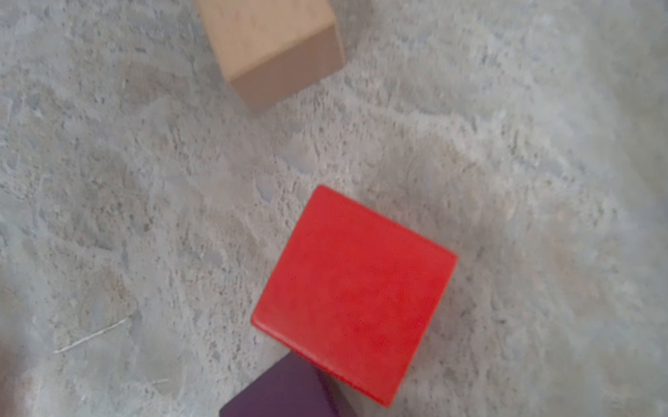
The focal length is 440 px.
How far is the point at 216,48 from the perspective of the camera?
109mm

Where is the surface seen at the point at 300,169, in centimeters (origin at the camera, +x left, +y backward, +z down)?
(0.9, -12.1, -1.0)

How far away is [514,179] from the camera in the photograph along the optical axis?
0.111 meters

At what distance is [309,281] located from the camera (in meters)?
0.085

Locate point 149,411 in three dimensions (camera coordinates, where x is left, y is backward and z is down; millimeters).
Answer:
(49, -116, 50)

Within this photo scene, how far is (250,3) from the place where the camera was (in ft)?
0.356

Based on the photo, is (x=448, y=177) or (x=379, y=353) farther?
(x=448, y=177)

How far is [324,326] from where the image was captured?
0.083m

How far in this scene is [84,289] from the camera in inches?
4.93

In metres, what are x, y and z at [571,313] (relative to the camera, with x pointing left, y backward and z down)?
(-0.056, -0.104, 0.023)

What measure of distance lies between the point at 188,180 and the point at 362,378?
0.075m

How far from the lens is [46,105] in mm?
138

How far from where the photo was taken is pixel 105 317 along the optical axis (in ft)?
0.402

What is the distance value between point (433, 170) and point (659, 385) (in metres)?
0.069

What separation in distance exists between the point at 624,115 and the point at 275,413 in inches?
4.26

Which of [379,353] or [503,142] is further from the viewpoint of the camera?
[503,142]

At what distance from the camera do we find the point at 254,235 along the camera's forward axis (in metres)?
0.120

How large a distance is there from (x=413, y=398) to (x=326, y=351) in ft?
0.118

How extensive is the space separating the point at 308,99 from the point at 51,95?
8.2cm

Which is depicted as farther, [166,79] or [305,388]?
[166,79]

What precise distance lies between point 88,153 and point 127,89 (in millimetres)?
21

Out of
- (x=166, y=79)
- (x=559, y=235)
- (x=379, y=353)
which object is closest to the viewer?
(x=379, y=353)

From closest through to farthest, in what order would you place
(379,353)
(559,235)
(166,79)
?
(379,353) < (559,235) < (166,79)
